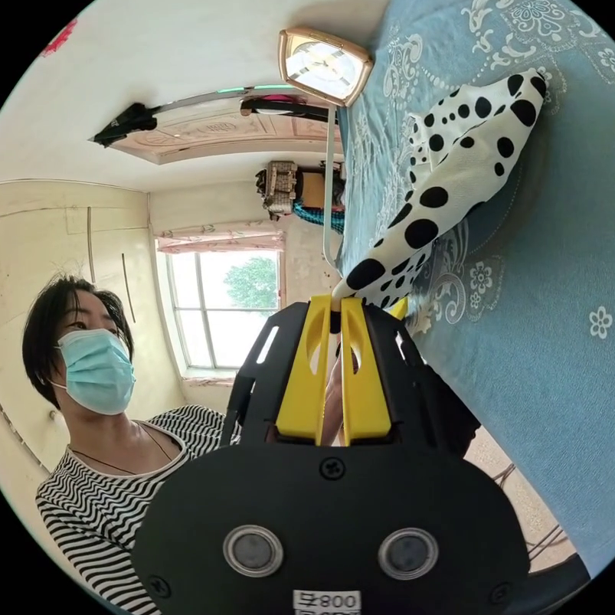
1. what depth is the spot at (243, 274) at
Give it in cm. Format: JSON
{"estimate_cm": 310.7}
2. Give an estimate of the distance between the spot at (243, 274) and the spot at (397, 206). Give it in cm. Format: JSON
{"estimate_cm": 296.0}
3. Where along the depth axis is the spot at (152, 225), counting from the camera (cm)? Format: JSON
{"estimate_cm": 266.0}
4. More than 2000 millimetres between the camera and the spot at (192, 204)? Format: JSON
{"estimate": true}
